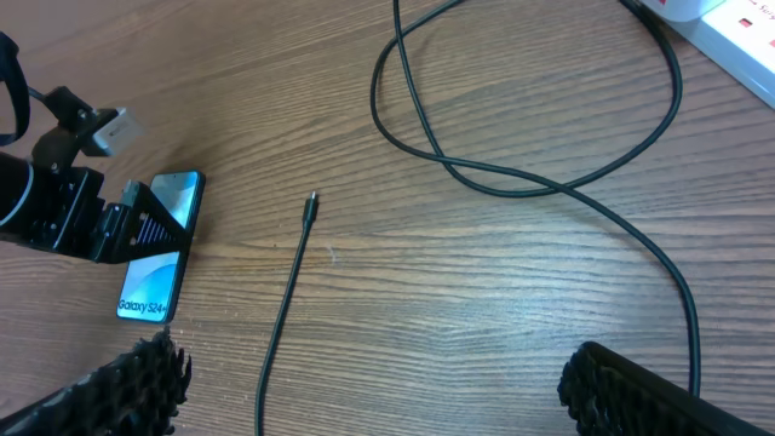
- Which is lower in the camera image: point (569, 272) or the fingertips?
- In the camera image, the fingertips appear lower than point (569, 272).
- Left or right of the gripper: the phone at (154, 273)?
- I'm going with left.
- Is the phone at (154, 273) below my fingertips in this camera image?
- No.
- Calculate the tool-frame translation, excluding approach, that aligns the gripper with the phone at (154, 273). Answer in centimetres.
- You'd move 23.2 centimetres left and 14.4 centimetres down.
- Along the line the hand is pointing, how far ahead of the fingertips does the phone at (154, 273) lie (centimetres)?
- I'd say 26.0 centimetres.
